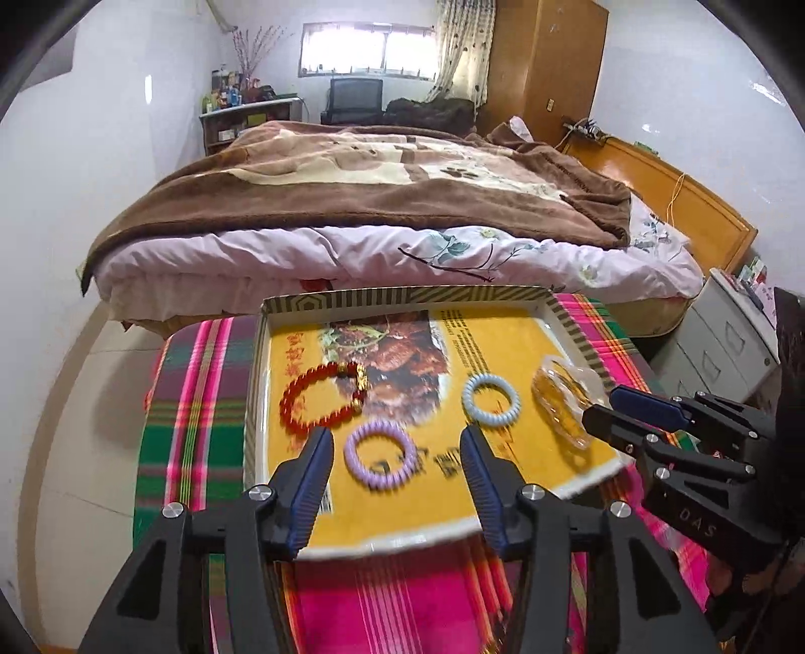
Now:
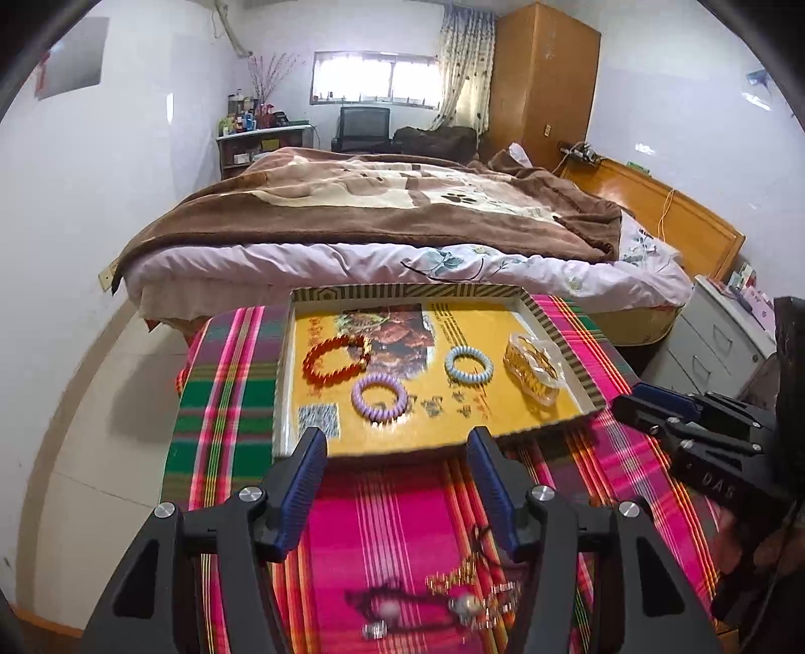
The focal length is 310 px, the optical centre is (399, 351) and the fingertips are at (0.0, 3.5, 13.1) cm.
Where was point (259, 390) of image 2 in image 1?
[226, 442]
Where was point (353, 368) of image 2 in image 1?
[345, 412]
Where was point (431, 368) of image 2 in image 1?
[445, 406]
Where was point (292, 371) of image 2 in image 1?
[266, 413]
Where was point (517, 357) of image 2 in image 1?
[549, 387]
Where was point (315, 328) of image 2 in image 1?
[294, 349]
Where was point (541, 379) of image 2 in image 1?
[577, 417]
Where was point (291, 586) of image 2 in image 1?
out of view
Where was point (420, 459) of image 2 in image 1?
[435, 542]
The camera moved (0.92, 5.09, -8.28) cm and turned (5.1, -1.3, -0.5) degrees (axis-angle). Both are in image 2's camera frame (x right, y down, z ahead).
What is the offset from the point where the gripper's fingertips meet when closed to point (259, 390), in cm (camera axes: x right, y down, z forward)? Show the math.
Match in image 1: (226, 442)
Lens distortion: too large to triangulate
Depth by eye ≈ 29.4 cm
Right of the camera ≈ -14.4 cm
Down from the camera ≈ 4.0 cm
Offset = (right, down, depth) − fingertips = (-14.4, 4.0, 29.4) − (0.0, 3.5, 13.1) = (-14.4, 0.5, 16.3) cm
Is that point where the fingertips would close? no
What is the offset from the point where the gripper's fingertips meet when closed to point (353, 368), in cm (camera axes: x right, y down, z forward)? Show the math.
Match in image 1: (345, 412)
Lens distortion: small
Corrected for the turn = (345, 412) rotated by (-5.1, 1.3, 0.5) degrees = (350, 441)
Parallax in y = 441 − 368 = 73 px
Pixels from centre = 441 − 351 = 90 px
Depth = (focal length × move down − pixels from centre × move ahead) / parallax = (310 × 5.09 − 90 × (-8.28)) / 73 = (1577.9 − (-745.2)) / 73 = 2323.1 / 73 = 31.8 cm
Right of the camera = (x − centre x) × depth / focal length = (353 − 399) × 31.8 / 310 = -4.7 cm
Down from the camera = (y − centre y) × depth / focal length = (368 − 351) × 31.8 / 310 = 1.7 cm
Offset = (right, down, depth) − fingertips = (-4.7, 1.7, 31.8) − (0.0, 3.5, 13.1) = (-4.7, -1.8, 18.7) cm
Is that point where the fingertips would close? no
